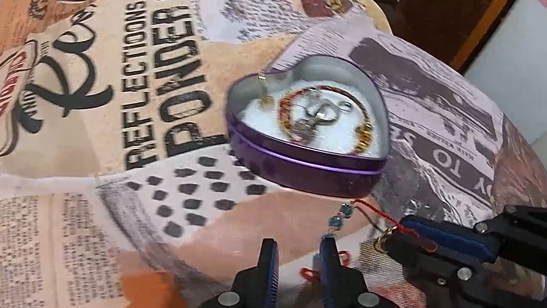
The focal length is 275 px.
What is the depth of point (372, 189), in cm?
16.0
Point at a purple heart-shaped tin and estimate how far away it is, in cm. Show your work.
Pixel: (313, 168)
Edges: (225, 108), (390, 136)
Size in pixels = sqrt((390 - 225)^2 + (136 - 108)^2) = 167 px
Real size: about 9.3 cm
Distance from the camera = focal length * real size / size in pixels = 275 * 9.3 / 167 = 15.3 cm
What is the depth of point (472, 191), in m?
0.175
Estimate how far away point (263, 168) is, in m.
0.154
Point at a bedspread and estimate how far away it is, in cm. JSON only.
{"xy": [122, 168], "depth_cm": 14.6}
